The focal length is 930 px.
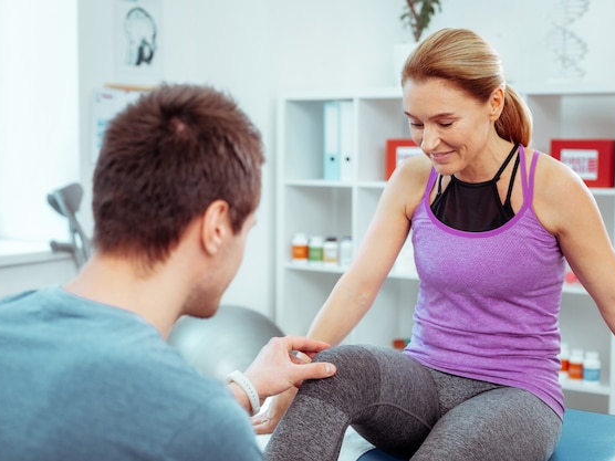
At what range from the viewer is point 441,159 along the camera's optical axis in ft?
5.13

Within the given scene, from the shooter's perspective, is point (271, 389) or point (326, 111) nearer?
point (271, 389)

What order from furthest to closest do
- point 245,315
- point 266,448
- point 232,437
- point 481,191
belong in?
point 245,315 > point 481,191 > point 266,448 > point 232,437

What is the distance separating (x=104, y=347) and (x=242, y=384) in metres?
0.63

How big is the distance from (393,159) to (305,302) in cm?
63

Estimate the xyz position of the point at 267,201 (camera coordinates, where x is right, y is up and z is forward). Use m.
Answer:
(-0.14, 0.10, 3.16)

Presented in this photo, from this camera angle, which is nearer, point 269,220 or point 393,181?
point 393,181

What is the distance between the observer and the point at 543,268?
154 cm

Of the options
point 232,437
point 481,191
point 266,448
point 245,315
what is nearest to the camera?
point 232,437

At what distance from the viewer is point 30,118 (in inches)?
116

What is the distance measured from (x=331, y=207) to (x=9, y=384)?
8.49 feet

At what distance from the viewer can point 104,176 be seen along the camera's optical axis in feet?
2.92

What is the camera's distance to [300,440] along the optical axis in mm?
1329

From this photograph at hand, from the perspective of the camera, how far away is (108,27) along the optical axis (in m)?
2.88

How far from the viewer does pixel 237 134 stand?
2.95 ft

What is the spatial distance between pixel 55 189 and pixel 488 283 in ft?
5.19

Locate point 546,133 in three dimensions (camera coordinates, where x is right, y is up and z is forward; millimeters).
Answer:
(732, 298, 2828)

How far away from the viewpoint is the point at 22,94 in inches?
116

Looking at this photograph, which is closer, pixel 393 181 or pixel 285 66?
pixel 393 181

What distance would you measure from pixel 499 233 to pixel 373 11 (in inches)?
74.1

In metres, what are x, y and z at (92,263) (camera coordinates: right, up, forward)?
(-0.20, -0.03, 0.88)

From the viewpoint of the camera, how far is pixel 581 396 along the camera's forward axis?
295 cm

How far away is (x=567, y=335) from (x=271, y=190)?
109 centimetres
